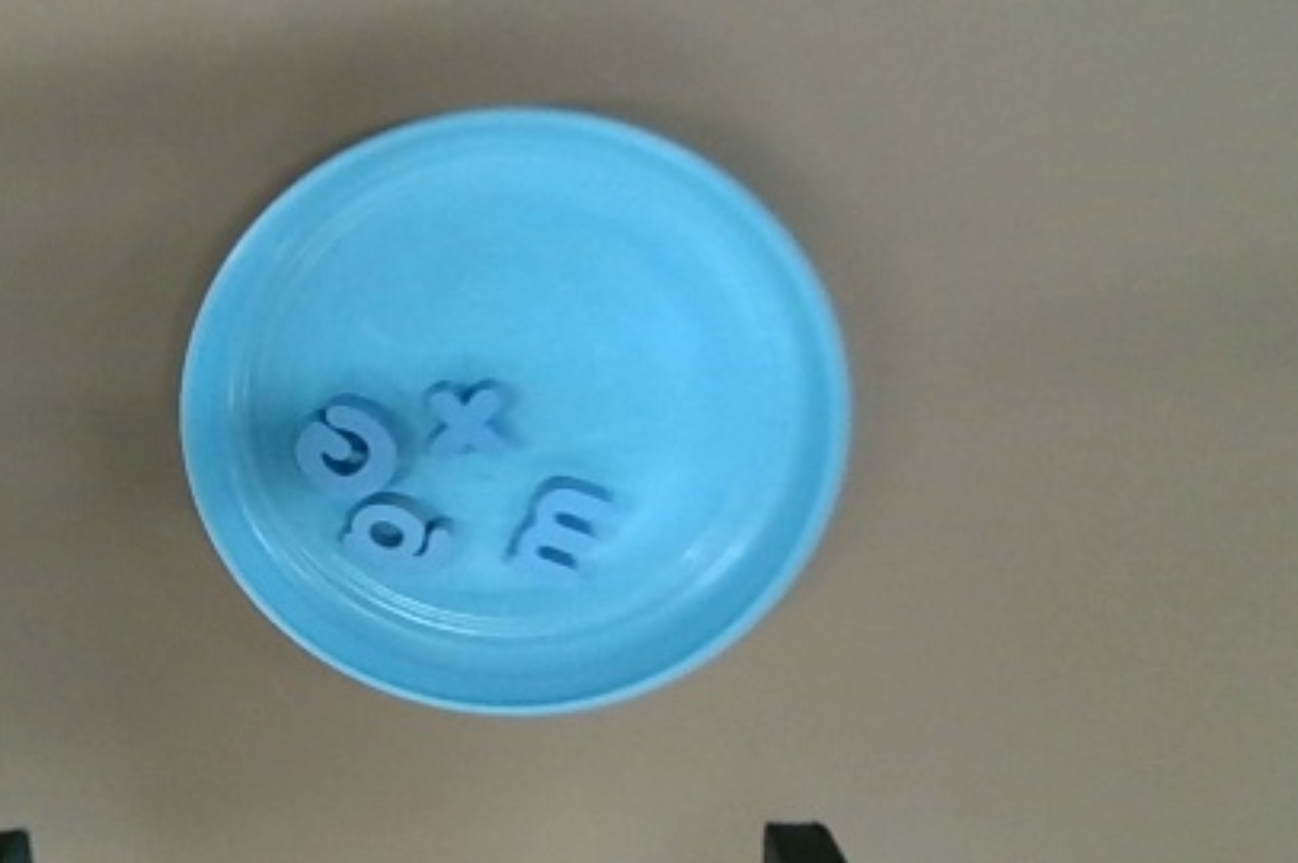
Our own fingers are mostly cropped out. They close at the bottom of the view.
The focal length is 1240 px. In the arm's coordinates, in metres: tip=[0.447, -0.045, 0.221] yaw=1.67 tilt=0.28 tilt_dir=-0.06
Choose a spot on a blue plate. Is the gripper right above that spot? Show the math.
Blue plate: pixel (519, 385)
Going straight down, the gripper lands at: (470, 310)
Gap right in the picture ≈ 0.015 m
Gap up in the picture ≈ -0.024 m
Picture right, in the arm's axes = (cos(yaw), sin(yaw)) = (cos(1.67), sin(1.67)) = (-0.099, 0.995)
Picture up, in the arm's axes = (-sin(yaw), cos(yaw)) = (-0.995, -0.099)
Move = gap right × picture right + gap up × picture up = 0.015 × (-0.099, 0.995) + (-0.024) × (-0.995, -0.099) = (0.022, 0.017) m
Goal = tip + move = (0.447, -0.045) + (0.022, 0.017) = (0.469, -0.028) m
Length of the move = √(0.022² + 0.017²) = 0.028 m
Lined up (within 0.02 m)? 0.028 ≥ 0.02, so no
